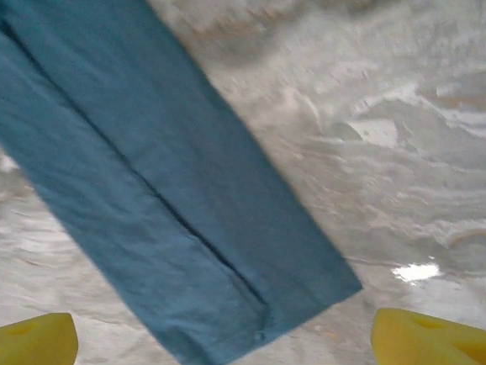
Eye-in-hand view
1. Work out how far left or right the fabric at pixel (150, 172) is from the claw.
Left 6.4 centimeters.
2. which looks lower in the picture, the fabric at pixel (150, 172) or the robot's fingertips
The robot's fingertips.
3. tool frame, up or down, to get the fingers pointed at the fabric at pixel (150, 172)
Down.
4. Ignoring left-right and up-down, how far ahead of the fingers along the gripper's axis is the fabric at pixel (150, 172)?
21.6 centimeters.
